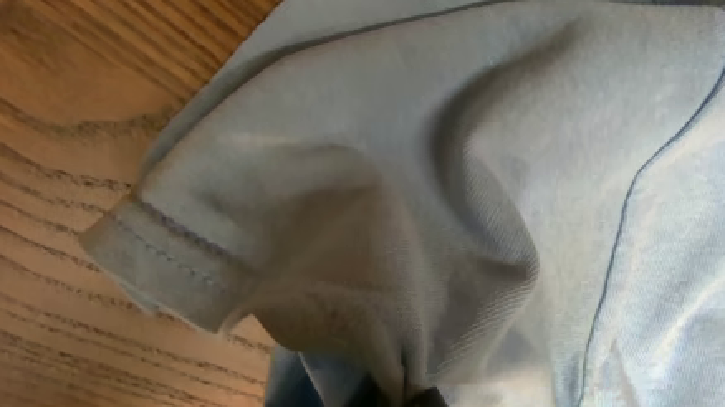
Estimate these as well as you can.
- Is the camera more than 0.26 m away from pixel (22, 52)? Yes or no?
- No
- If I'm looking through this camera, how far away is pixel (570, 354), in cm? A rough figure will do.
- Around 16 cm
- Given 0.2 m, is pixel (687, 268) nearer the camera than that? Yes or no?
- Yes
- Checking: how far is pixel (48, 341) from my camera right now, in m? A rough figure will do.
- Around 0.15 m
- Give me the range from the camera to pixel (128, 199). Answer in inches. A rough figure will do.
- Around 5 in
